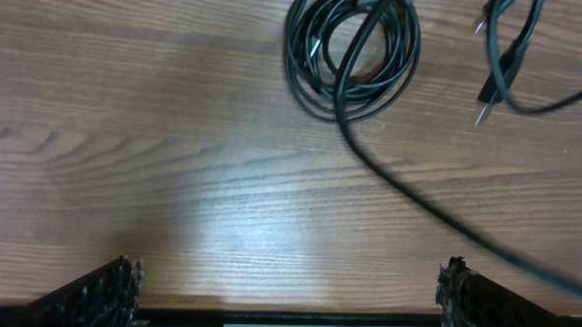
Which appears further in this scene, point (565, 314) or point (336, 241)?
point (565, 314)

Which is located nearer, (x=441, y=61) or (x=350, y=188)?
(x=441, y=61)

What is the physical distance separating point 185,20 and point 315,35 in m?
0.10

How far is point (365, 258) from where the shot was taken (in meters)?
0.36

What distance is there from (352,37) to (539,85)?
0.600 feet

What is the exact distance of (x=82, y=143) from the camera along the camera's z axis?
0.28m

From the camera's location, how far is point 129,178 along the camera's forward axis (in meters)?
0.30

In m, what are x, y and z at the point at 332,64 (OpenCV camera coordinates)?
(0.033, -0.079, 0.255)

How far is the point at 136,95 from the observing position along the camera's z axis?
0.27m

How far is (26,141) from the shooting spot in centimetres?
27.5

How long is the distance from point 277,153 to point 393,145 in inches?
4.34

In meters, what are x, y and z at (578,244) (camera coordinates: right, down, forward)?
(0.340, 0.095, 0.371)

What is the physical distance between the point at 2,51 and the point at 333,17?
10.09 inches

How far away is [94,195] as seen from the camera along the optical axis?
0.983 feet

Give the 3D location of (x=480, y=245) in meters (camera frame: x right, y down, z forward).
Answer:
(0.217, 0.093, 0.360)

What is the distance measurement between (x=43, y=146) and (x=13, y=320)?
0.906ft

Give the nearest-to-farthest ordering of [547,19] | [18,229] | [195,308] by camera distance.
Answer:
[547,19] < [18,229] < [195,308]

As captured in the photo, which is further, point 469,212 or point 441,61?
point 469,212

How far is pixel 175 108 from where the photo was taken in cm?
27.3

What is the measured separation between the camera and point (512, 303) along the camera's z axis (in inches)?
2.71

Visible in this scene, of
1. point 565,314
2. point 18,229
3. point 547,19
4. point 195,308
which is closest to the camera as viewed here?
point 547,19

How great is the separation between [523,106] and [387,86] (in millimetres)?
143

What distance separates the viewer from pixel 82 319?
7.4 cm
